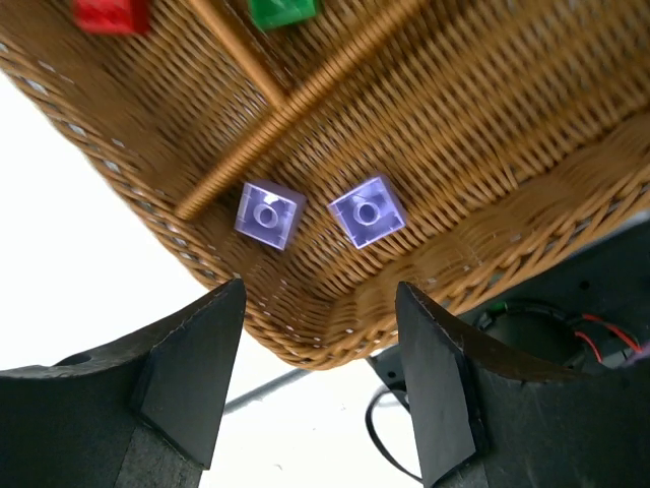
Q1. For the purple lego at pixel (x=369, y=212), is its width over 8 cm? Answer yes or no.
A1. no

Q2. the depth at the red lego at pixel (x=95, y=15)? Answer in centimetres. Roughly is fine.
A2. about 21 cm

